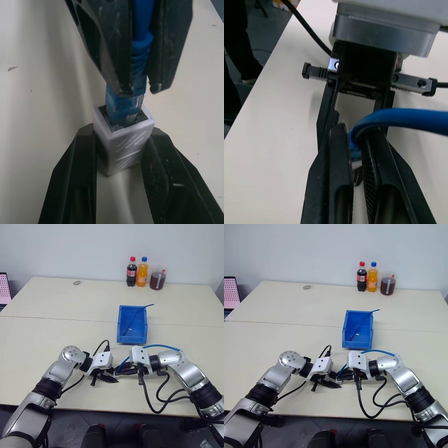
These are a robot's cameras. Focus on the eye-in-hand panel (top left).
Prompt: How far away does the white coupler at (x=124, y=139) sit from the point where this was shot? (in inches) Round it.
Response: Looks like 3 inches.

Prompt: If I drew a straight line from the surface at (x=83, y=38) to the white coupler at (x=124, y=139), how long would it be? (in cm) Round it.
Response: Looks like 4 centimeters.

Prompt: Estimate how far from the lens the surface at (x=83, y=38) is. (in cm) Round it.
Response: It's about 5 centimeters away.

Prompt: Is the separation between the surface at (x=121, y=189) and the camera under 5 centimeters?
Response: No

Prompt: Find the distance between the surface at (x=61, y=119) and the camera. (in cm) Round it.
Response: Looks like 10 centimeters.

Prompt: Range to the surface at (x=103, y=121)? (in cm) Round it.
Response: It's roughly 7 centimeters from the lens.

